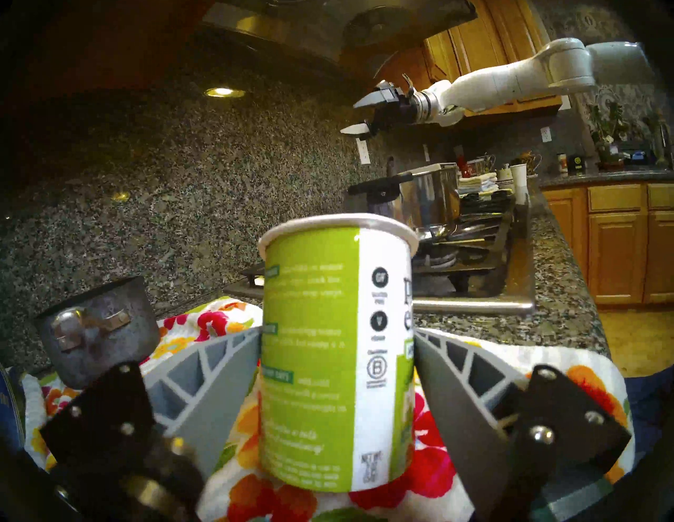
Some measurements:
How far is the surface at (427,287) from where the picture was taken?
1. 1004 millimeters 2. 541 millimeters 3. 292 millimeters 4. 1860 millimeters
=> 3. 292 millimeters
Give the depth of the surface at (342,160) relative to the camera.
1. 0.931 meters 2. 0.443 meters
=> 1. 0.931 meters
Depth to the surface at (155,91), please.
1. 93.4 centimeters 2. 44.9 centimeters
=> 2. 44.9 centimeters
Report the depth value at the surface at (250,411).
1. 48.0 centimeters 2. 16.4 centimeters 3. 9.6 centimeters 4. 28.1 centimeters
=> 2. 16.4 centimeters
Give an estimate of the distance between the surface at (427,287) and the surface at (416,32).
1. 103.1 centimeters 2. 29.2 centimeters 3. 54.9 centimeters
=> 1. 103.1 centimeters
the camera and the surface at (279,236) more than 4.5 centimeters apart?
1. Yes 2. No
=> 1. Yes
